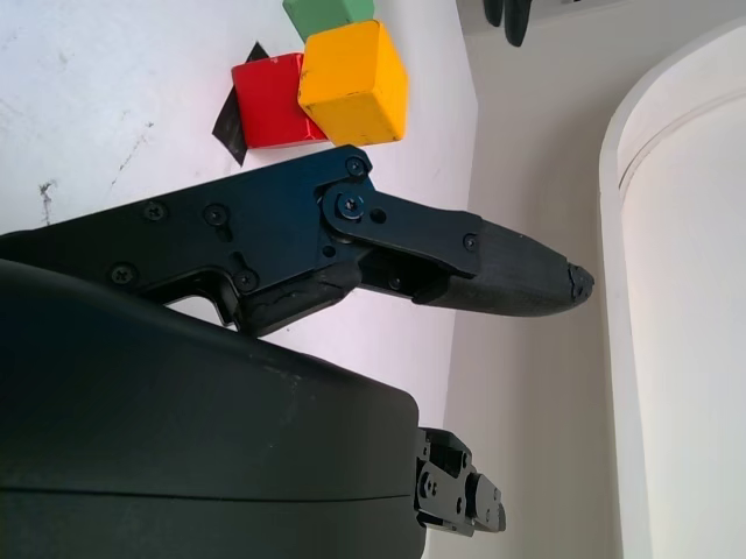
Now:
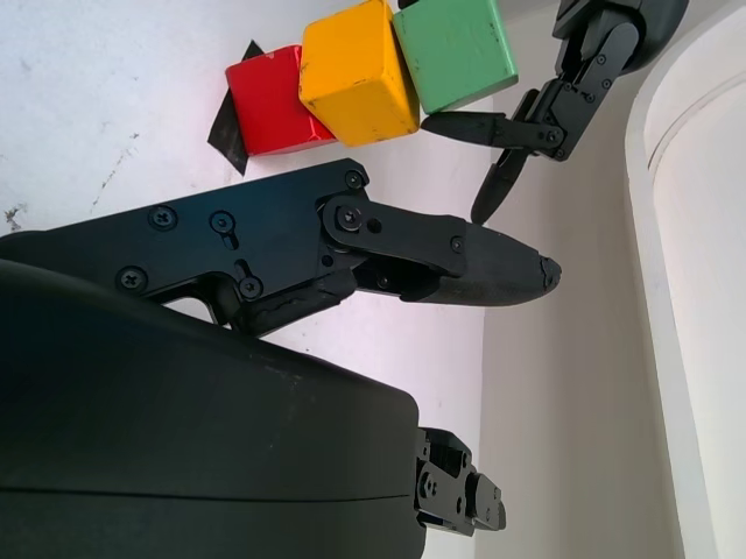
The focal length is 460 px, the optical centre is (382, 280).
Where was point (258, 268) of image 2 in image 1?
moved
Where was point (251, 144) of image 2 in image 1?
[250, 138]
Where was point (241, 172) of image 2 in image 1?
[240, 163]
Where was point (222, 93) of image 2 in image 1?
[227, 90]
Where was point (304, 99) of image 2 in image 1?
[302, 103]
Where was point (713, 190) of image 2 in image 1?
[677, 210]
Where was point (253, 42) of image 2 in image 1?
[258, 44]
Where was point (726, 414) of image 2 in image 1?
[671, 418]
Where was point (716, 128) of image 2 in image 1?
[684, 152]
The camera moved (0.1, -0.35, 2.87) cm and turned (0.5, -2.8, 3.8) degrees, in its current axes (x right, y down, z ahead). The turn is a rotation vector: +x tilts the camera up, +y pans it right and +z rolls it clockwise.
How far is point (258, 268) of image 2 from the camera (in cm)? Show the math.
Match in image 1: it moved, so can't triangulate
Depth by eye: about 8.0 cm
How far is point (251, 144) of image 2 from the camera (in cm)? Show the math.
Match in image 1: (250, 138)
Lens distortion: small
With the camera's turn undone = (250, 138) rotated by (-0.5, 2.8, -3.8) degrees = (266, 152)
Parallax in x = 266 - 251 = 15 px
Pixels from centre = 266 - 382 = -116 px
Depth = (focal length * move right - pixels from centre * move ahead) / parallax = (460 * 0.1 - (-116) * 2.87) / 15 = (46 - (-332.92)) / 15 = 378.92 / 15 = 25.3 cm
